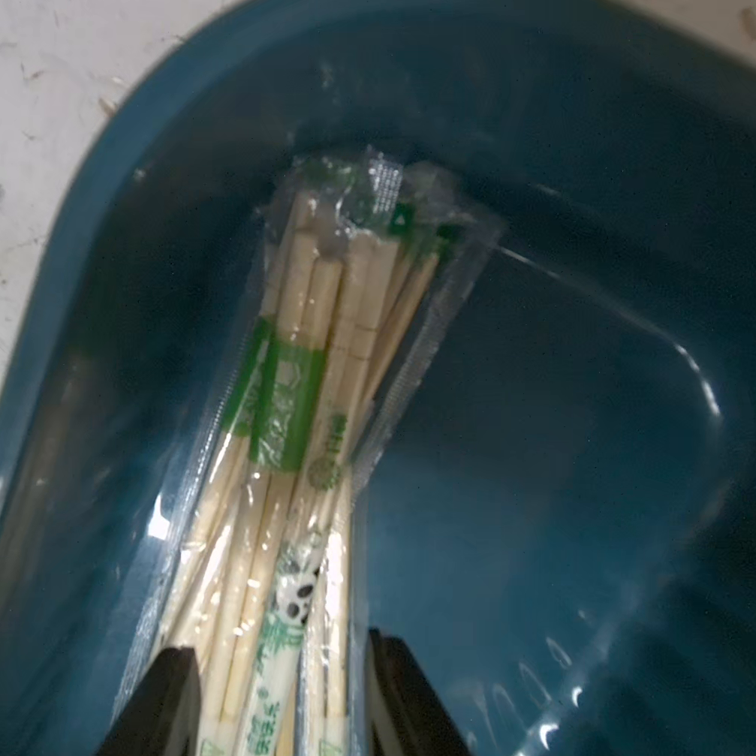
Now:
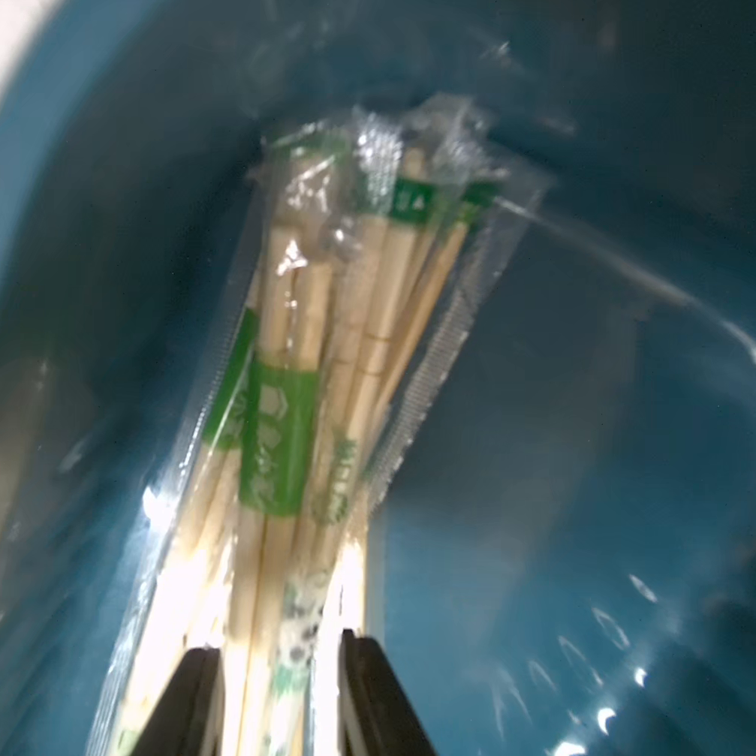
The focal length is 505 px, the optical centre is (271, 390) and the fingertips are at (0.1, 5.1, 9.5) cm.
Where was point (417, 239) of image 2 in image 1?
[399, 260]
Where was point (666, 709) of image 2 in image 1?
[629, 682]
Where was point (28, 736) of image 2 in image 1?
[52, 707]
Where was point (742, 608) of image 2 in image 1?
[689, 585]
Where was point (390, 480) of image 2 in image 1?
[372, 469]
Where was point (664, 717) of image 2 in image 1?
[627, 690]
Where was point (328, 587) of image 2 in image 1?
[324, 550]
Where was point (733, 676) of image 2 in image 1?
[685, 648]
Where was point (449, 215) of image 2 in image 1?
[424, 246]
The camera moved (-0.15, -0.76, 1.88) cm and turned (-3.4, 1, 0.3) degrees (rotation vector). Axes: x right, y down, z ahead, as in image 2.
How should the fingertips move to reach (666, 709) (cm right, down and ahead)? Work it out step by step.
Same point in image 1: (629, 682)
Lens distortion: small
Corrected for the turn = (629, 682) rotated by (3.4, -1, -0.3) degrees = (606, 638)
Shift in y = 638 - 709 = -71 px
Pixels from centre = 638 - 390 = 248 px
Depth = (focal length * move down - pixels from centre * move ahead) / shift = (505 * (-0.76) - 248 * 1.88) / (-71) = (-383.8 - 466.24) / (-71) = -850.04 / (-71) = 12.0 cm
Right of the camera ≈ 9.4 cm
Down from the camera ≈ 7.1 cm
From the fingertips = (right, down, depth) - fingertips = (9.4, 7.1, 12.0) - (0.1, 5.1, 9.5) = (9.3, 2.0, 2.5) cm
Would closing now pinch that exact spot? no
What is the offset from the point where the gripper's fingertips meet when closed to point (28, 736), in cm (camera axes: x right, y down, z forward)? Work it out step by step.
Same point in image 1: (52, 707)
Lens distortion: small
Corrected for the turn = (52, 707) rotated by (3.4, -1, -0.3) degrees = (51, 670)
Shift in y = 670 - 736 = -66 px
Pixels from centre = 670 - 390 = 280 px
Depth = (focal length * move down - pixels from centre * move ahead) / shift = (505 * (-0.76) - 280 * 1.88) / (-66) = (-383.8 - 526.4) / (-66) = -910.2 / (-66) = 13.8 cm
Right of the camera ≈ -6.7 cm
Down from the camera ≈ 8.8 cm
From the fingertips = (right, down, depth) - fingertips = (-6.7, 8.8, 13.8) - (0.1, 5.1, 9.5) = (-6.8, 3.7, 4.3) cm
Would closing now pinch that exact spot? no
